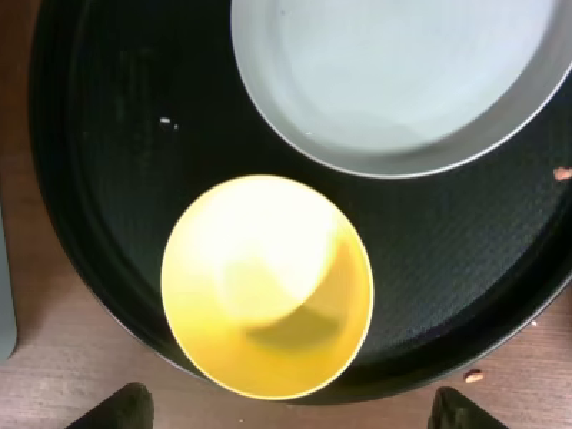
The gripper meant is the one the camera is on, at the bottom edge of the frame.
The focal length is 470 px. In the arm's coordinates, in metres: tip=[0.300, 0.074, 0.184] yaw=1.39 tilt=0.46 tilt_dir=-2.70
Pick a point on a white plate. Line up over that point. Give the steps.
White plate: pixel (401, 73)
Spot straight below the gripper: (373, 287)
Error right in the picture ≈ 0.010 m
Error up in the picture ≈ 0.121 m
Picture right, in the arm's axes = (cos(yaw), sin(yaw)) = (cos(1.39), sin(1.39)) = (0.180, 0.984)
Picture up, in the arm's axes = (-sin(yaw), cos(yaw)) = (-0.984, 0.180)
Move = error right × picture right + error up × picture up = 0.010 × (0.180, 0.984) + 0.121 × (-0.984, 0.180) = (-0.117, 0.032) m
Target = tip + move = (0.300, 0.074) + (-0.117, 0.032) = (0.183, 0.106) m
Distance to move = √((-0.117)² + 0.032²) = 0.121 m
Lined up to begin with (within 0.02 m)? 0.121 ≥ 0.02, so no
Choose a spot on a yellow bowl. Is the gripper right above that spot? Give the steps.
Yellow bowl: pixel (268, 285)
Spot straight below the gripper: (373, 287)
Error right in the picture ≈ -0.068 m
Error up in the picture ≈ -0.005 m
Picture right, in the arm's axes = (cos(yaw), sin(yaw)) = (cos(1.39), sin(1.39)) = (0.180, 0.984)
Picture up, in the arm's axes = (-sin(yaw), cos(yaw)) = (-0.984, 0.180)
Move = error right × picture right + error up × picture up = -0.068 × (0.180, 0.984) + (-0.005) × (-0.984, 0.180) = (-0.007, -0.068) m
Target = tip + move = (0.300, 0.074) + (-0.007, -0.068) = (0.293, 0.006) m
Distance to move = √((-0.007)² + (-0.068)²) = 0.068 m
Lined up (within 0.02 m)? 0.068 ≥ 0.02, so no
